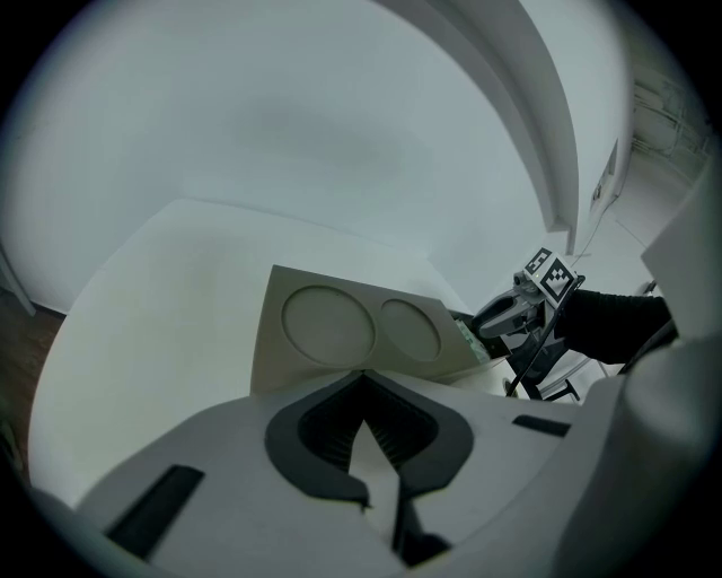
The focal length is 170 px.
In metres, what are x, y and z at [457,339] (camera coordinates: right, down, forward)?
(0.124, 0.065, 0.198)

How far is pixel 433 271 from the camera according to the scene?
58.1cm

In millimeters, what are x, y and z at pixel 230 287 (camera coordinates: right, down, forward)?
(-167, -2, 188)

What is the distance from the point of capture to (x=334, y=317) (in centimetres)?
14.6

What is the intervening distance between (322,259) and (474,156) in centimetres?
56.2

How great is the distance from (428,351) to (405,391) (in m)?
0.098

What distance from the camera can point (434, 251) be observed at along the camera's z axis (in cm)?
62.7

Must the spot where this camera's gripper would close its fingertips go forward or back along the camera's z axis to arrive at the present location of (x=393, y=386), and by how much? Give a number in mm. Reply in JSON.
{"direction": "back", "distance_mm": 28}

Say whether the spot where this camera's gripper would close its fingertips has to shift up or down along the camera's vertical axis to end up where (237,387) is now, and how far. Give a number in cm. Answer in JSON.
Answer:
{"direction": "down", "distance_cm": 3.6}

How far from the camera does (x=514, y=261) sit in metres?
0.879

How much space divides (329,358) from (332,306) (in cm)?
4.7

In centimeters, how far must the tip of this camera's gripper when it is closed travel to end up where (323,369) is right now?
3.6

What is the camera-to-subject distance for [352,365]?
0.126 meters

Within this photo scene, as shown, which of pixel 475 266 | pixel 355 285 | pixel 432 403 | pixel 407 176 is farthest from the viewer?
pixel 475 266

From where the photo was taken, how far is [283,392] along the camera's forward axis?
0.243 ft

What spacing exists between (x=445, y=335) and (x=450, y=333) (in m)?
0.016

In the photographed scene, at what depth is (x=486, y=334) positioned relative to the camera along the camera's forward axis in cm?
25.5

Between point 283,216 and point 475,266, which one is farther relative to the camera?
point 475,266

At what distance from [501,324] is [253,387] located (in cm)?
33.8

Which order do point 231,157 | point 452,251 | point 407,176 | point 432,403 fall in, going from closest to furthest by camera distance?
point 432,403 → point 231,157 → point 407,176 → point 452,251

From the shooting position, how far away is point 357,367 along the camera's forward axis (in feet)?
0.414

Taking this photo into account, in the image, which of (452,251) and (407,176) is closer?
(407,176)

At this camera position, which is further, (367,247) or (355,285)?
(367,247)

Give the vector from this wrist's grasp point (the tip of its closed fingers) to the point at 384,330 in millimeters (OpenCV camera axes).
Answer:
(14, -14, 47)

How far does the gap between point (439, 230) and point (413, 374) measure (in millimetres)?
567

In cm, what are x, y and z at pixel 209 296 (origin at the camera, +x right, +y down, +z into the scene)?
(-18.1, 0.9, 16.4)

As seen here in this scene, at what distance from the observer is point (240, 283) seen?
0.199 m
